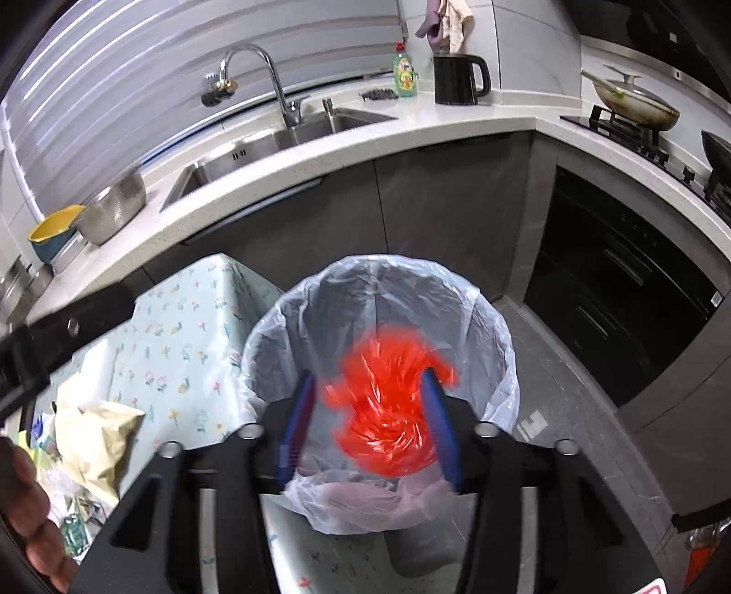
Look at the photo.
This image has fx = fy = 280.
Pixel x=160, y=214 and pixel x=601, y=298: which is further from the camera?
Pixel x=601, y=298.

What is the distance between the camera and pixel x=157, y=277?
Approximately 0.444 m.

Looking from the camera, how much further away is pixel x=212, y=420 than pixel x=280, y=454?
Approximately 0.147 m.

Pixel x=240, y=181 closer than 0.3 m to the lens?
No.

Depth to pixel x=182, y=234, please.
Approximately 0.414 m.

Please compute the straight-line distance between pixel x=601, y=298 and pixel x=240, y=181.
Approximately 0.969 m.

